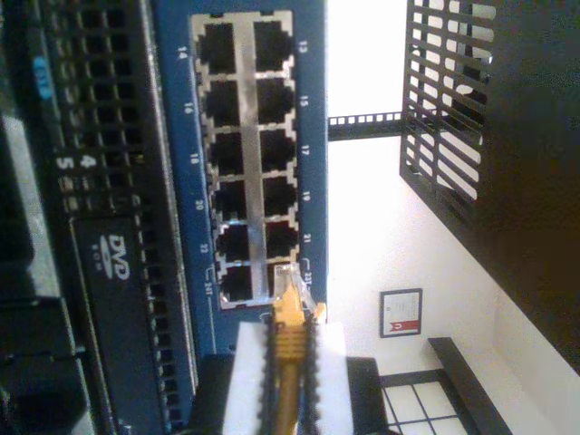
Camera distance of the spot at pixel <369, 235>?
roughly 123.7 inches
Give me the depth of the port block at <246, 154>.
roughly 6.1 inches
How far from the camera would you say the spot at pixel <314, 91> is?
roughly 5.9 inches
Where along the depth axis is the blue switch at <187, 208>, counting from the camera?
roughly 6.2 inches
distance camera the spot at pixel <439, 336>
roughly 142.7 inches
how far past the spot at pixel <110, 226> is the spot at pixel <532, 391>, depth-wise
roughly 118.8 inches
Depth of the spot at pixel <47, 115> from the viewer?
roughly 5.2 inches
